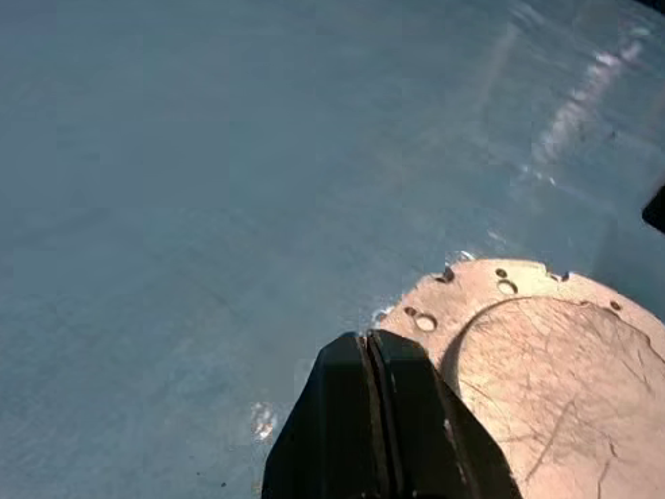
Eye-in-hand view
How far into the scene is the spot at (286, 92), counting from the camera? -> 252 millimetres
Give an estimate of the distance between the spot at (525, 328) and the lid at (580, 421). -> 20 millimetres
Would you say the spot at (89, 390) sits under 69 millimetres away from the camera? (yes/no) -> no
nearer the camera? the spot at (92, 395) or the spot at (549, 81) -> the spot at (92, 395)
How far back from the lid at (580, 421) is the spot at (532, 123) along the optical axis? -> 220 millimetres
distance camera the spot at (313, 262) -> 182 millimetres
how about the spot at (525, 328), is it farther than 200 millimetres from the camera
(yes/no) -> no
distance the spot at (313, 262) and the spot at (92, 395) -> 83 millimetres
